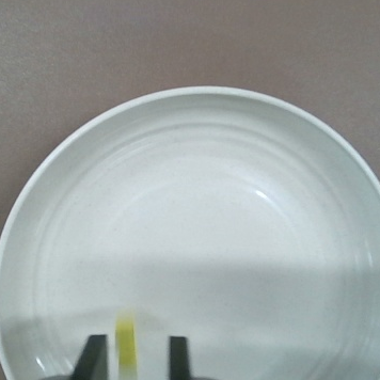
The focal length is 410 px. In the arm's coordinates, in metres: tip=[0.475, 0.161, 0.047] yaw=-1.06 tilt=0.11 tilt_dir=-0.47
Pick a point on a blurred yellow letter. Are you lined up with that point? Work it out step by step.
Blurred yellow letter: pixel (129, 342)
Going straight down, the gripper lands at: (137, 322)
Gap right in the image ≈ -0.004 m
Gap up in the image ≈ -0.011 m
Image right, in the arm's axes = (cos(yaw), sin(yaw)) = (cos(-1.06), sin(-1.06)) = (0.489, -0.872)
Image up, in the arm's axes = (-sin(yaw), cos(yaw)) = (0.872, 0.489)
Move = gap right * image right + gap up * image up = -0.004 * (0.489, -0.872) + (-0.011) * (0.872, 0.489) = (-0.012, -0.002) m
New position = tip + move = (0.475, 0.161) + (-0.012, -0.002) = (0.463, 0.159) m
Length of the move = sqrt((-0.012)^2 + (-0.002)^2) = 0.012 m
Lined up (within 0.02 m)? 0.012 < 0.02, so yes
